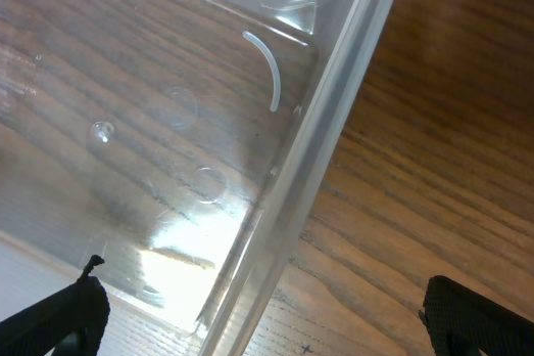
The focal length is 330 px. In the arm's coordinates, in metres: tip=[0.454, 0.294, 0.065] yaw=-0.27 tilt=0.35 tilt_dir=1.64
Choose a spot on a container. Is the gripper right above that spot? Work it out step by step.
Container: at (144, 116)
Spot straight below the gripper: (280, 238)
Offset right in the image: about -0.069 m
Offset up in the image: about 0.061 m
Image right, in the arm's axes = (cos(yaw), sin(yaw)) = (cos(-0.27), sin(-0.27)) = (0.964, -0.267)
Image up, in the arm's axes = (-sin(yaw), cos(yaw)) = (0.267, 0.964)
Move = offset right * image right + offset up * image up = -0.069 * (0.964, -0.267) + 0.061 * (0.267, 0.964) = (-0.050, 0.077) m
Target = tip + move = (0.454, 0.294) + (-0.050, 0.077) = (0.404, 0.371) m
Distance to move = sqrt((-0.050)^2 + 0.077^2) = 0.092 m
Lined up (within 0.02 m)? 0.092 >= 0.02, so no
